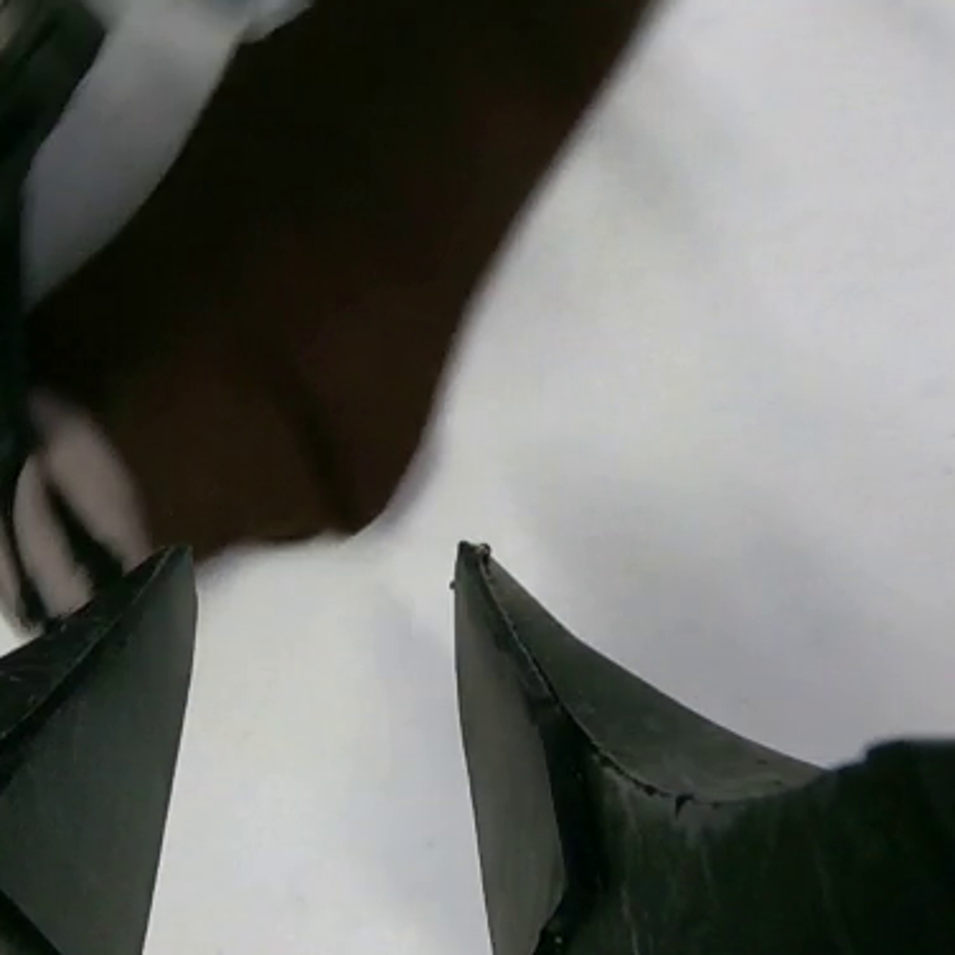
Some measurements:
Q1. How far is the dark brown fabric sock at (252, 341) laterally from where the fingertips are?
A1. 0.9 in to the left to line up with the dark brown fabric sock at (252, 341).

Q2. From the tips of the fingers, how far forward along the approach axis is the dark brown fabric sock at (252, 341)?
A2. The dark brown fabric sock at (252, 341): 4.1 in.

